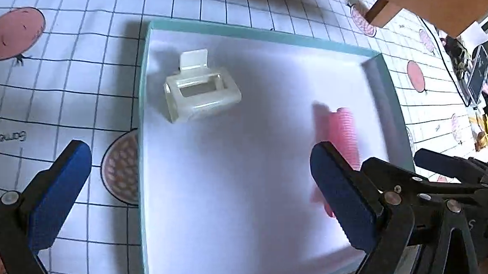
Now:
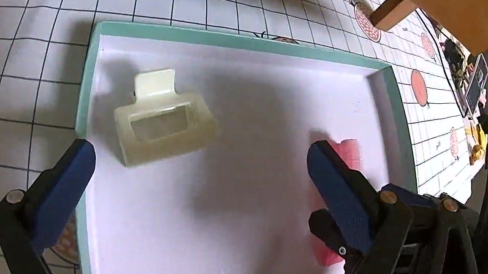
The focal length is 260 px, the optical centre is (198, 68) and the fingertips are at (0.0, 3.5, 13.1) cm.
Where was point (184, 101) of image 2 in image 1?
[214, 73]
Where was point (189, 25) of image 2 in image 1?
[214, 23]
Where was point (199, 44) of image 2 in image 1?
[224, 36]
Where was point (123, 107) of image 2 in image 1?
[172, 76]
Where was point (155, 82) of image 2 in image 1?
[194, 58]
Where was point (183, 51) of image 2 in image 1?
[212, 41]
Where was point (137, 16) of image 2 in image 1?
[174, 17]
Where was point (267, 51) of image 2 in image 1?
[275, 41]
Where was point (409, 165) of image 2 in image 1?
[403, 137]
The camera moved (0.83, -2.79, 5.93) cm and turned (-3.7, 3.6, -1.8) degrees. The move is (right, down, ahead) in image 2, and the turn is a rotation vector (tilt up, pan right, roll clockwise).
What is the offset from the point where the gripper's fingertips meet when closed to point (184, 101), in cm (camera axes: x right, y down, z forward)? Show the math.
In image 1: (214, 73)
Lens distortion: small
Without the rotation = (214, 73) rotated by (3.7, -3.6, 1.8) degrees = (198, 56)
Shift in y = 56 - 101 = -45 px
Pixels from centre = 56 - 68 = -12 px
Depth = (focal length * move down - pixels from centre * move ahead) / shift = (260 * (-2.79) - (-12) * 5.93) / (-45) = (-725.4 - (-71.16)) / (-45) = -654.24 / (-45) = 14.5 cm
Right of the camera = (x - centre x) * depth / focal length = (184 - 198) * 14.5 / 260 = -0.8 cm
Down from the camera = (y - centre y) * depth / focal length = (101 - 68) * 14.5 / 260 = 1.8 cm
From the fingertips = (right, down, depth) - fingertips = (-0.8, 1.8, 14.5) - (0.0, 3.5, 13.1) = (-0.8, -1.7, 1.4) cm
Between the fingers? no
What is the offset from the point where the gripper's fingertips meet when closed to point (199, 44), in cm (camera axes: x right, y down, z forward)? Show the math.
In image 1: (224, 36)
Lens distortion: small
Without the rotation = (224, 36) rotated by (3.7, -3.6, 1.8) degrees = (209, 20)
Shift in y = 20 - 44 = -24 px
Pixels from centre = 20 - 68 = -48 px
Depth = (focal length * move down - pixels from centre * move ahead) / shift = (260 * (-2.79) - (-48) * 5.93) / (-24) = (-725.4 - (-284.64)) / (-24) = -440.76 / (-24) = 18.4 cm
Right of the camera = (x - centre x) * depth / focal length = (199 - 198) * 18.4 / 260 = 0.1 cm
Down from the camera = (y - centre y) * depth / focal length = (44 - 68) * 18.4 / 260 = -1.7 cm
From the fingertips = (right, down, depth) - fingertips = (0.1, -1.7, 18.4) - (0.0, 3.5, 13.1) = (0.1, -5.2, 5.3) cm
Between the fingers? no
